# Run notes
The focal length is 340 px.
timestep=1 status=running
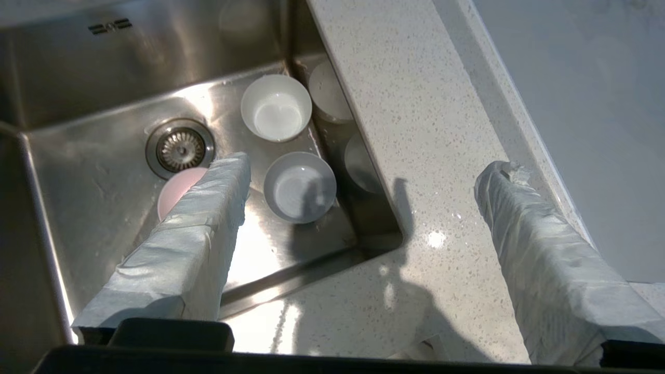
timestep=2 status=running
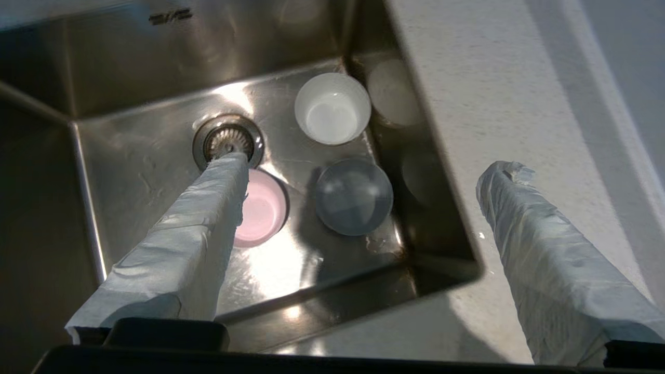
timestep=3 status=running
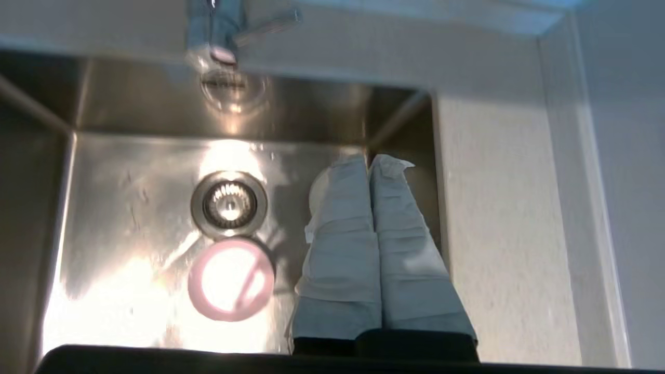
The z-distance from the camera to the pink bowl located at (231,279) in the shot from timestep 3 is 54.4 centimeters.
